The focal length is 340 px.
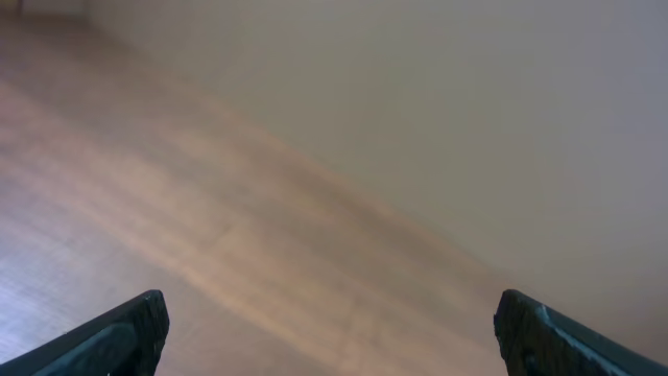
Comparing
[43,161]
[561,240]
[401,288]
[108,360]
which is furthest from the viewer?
[561,240]

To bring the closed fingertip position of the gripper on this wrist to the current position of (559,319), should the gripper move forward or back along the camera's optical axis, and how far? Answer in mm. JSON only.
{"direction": "back", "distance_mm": 20}

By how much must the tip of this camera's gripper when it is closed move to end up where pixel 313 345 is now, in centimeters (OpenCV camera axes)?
(-1.9, 11.2, 22.0)

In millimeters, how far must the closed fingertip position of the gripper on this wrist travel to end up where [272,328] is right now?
238

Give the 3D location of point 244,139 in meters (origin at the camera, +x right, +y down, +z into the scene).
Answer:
(-0.150, -0.083, 0.567)

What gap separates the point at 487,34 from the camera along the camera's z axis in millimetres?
514

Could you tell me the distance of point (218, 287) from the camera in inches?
12.24

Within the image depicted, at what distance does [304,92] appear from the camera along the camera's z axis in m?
0.602

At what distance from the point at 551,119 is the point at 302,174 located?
1.369 ft

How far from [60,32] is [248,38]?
289mm

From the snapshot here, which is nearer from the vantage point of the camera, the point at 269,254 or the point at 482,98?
the point at 269,254

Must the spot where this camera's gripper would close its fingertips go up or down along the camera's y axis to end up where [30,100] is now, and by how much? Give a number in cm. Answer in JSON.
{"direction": "up", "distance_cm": 13.2}

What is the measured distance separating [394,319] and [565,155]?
410mm

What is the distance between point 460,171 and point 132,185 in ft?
1.660

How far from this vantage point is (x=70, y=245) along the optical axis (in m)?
0.269

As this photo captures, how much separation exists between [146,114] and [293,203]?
243 millimetres

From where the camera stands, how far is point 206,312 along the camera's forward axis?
28.5cm

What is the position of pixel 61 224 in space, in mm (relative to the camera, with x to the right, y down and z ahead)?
(-229, 29, 280)

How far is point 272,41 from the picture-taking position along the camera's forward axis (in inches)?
22.70

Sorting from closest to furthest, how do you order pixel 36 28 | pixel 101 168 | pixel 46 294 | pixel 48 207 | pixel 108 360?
1. pixel 108 360
2. pixel 46 294
3. pixel 48 207
4. pixel 101 168
5. pixel 36 28

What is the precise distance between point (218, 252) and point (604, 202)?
63.1 cm

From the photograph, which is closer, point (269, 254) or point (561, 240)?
point (269, 254)

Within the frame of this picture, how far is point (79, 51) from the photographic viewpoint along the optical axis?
512 millimetres

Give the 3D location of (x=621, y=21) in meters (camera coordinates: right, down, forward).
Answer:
(0.408, -0.238, 0.477)

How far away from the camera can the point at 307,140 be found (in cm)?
63.6

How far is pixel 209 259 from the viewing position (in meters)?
0.332
